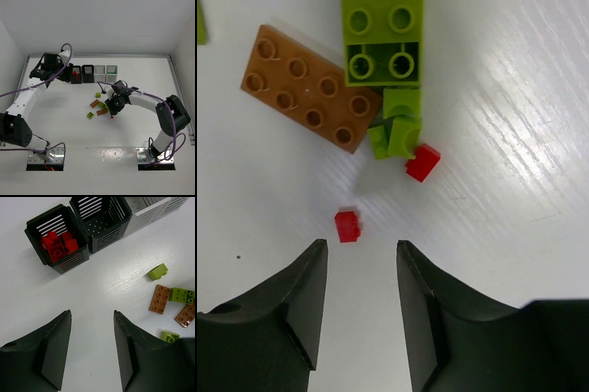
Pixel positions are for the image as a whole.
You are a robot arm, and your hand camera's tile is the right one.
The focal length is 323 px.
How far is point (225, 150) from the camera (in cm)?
17.9
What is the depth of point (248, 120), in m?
0.169
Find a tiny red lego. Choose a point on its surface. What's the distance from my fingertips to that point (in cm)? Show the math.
Where the fingertips would meet: pixel (360, 246), depth: about 14.9 cm
Tiny red lego: pixel (347, 225), depth: about 17.7 cm
Ahead = object depth - fingertip depth = 17.7 - 14.9 = 2.8 cm
Right of the fingertips: about -0.8 cm
Down from the fingertips: about -0.7 cm
Straight-line distance = sqrt(ahead^2 + right^2 + down^2) = sqrt(2.8^2 + (-0.8)^2 + (-0.7)^2) = 3.0 cm
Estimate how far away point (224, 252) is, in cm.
21.1
